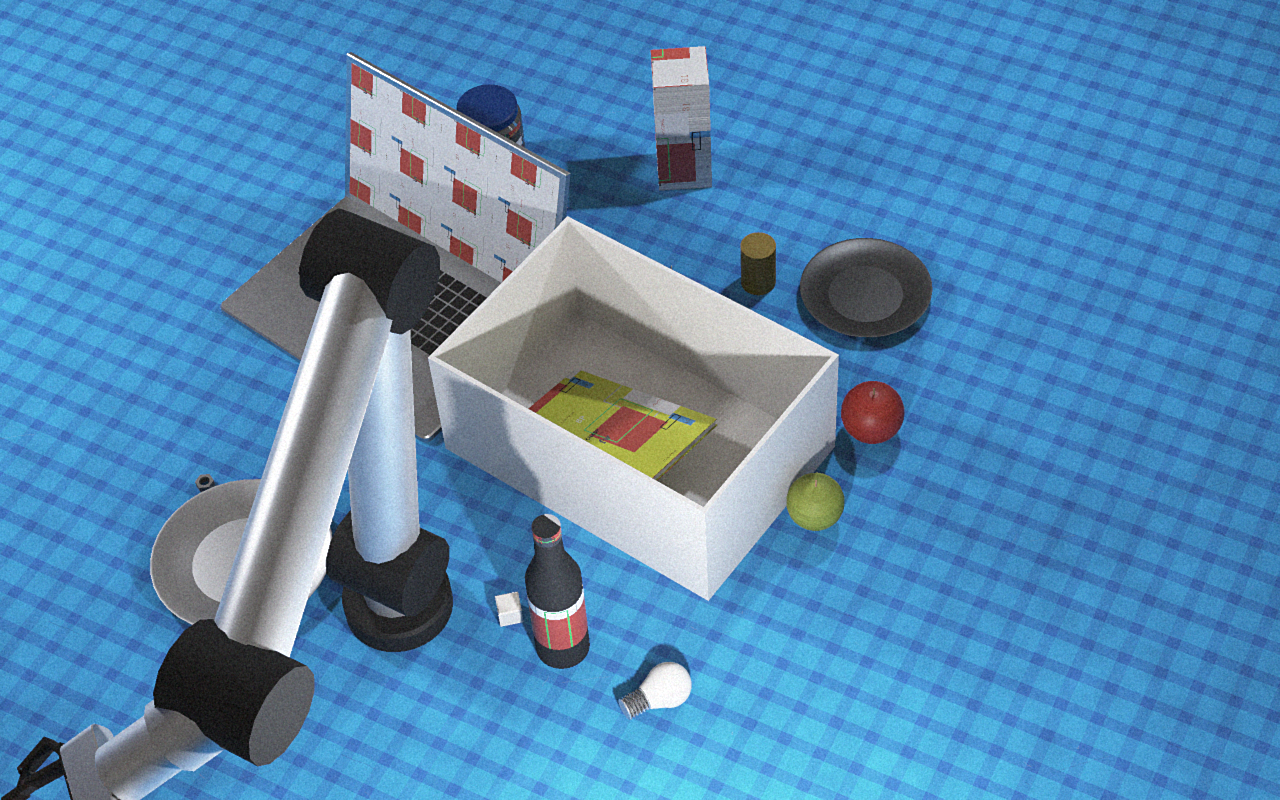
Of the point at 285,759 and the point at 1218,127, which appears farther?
the point at 1218,127

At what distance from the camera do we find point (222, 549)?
248.0 cm

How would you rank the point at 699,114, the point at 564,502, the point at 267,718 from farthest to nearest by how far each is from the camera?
the point at 699,114 > the point at 564,502 > the point at 267,718

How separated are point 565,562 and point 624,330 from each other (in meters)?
0.473

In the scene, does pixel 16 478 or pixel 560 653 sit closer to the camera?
pixel 560 653

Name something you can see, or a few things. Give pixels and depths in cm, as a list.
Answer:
- bulb (658, 690): 229.6 cm
- cylinder (758, 263): 263.9 cm

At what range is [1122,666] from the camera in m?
2.334

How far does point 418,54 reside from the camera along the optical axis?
2985 millimetres

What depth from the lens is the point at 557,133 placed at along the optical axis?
9.440 feet

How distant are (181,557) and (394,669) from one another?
296 millimetres

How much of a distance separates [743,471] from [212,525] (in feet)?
2.090

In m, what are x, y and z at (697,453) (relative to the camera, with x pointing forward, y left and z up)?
(2.535, -0.068, -0.063)

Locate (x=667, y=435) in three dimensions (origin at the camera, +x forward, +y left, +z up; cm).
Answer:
(247.6, -3.2, -4.1)

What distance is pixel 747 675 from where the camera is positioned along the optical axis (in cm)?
234.9

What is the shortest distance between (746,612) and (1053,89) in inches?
36.28

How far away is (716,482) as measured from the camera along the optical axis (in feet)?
8.226

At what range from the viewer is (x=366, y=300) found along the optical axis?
2.011 meters

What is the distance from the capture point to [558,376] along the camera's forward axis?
103.00 inches
